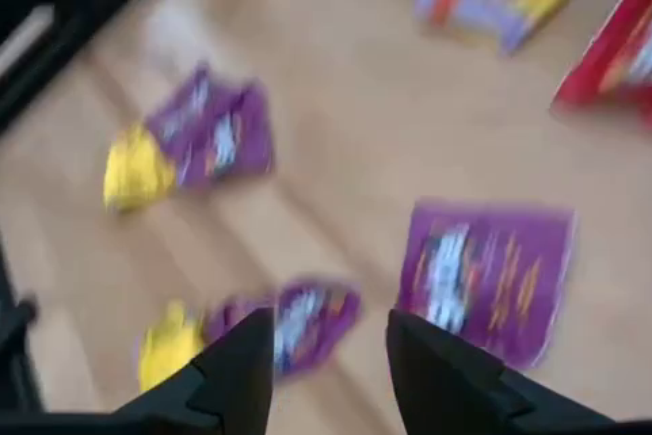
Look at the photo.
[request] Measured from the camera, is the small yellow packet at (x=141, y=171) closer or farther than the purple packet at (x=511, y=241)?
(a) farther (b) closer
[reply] a
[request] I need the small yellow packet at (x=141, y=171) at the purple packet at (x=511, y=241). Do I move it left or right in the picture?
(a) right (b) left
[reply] a
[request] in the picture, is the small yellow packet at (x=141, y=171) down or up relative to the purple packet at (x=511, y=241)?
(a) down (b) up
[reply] b
